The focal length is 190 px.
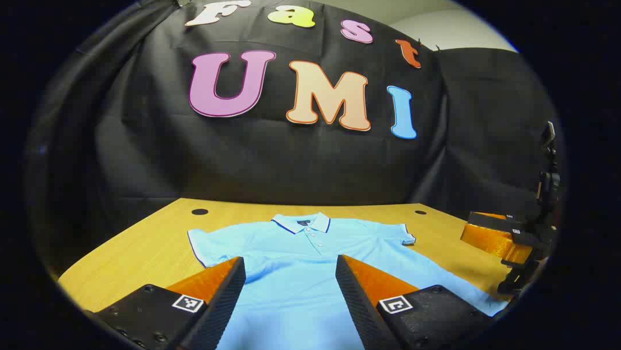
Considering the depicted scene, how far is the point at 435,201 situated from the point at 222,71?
3.921ft

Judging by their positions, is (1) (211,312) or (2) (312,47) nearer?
(1) (211,312)

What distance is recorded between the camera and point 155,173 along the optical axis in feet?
1.76

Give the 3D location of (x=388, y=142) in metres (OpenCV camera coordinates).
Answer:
(0.332, -0.158, 0.725)

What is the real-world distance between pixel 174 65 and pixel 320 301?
3.266 feet

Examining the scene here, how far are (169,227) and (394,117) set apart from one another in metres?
0.92

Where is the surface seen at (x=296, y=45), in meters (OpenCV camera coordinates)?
(-0.042, -0.631, 0.609)

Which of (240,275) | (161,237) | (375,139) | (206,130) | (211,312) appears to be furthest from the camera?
(375,139)

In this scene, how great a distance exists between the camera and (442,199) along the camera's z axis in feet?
2.59

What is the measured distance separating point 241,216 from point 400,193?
2.232 ft

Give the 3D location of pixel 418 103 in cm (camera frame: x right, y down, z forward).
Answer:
(52.6, -39.3, 71.6)

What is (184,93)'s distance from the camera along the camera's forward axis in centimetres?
53.8

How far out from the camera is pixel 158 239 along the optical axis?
27.9 cm

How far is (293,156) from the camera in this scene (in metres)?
0.66

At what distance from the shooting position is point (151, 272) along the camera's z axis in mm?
170

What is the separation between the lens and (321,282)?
0.24 meters

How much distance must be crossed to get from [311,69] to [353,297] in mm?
775

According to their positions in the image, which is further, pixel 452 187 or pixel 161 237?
pixel 452 187

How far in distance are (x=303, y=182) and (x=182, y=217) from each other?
44.5 cm

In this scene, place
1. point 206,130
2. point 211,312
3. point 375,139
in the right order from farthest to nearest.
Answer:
point 375,139 → point 206,130 → point 211,312

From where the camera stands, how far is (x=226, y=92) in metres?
0.57

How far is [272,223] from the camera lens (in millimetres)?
476
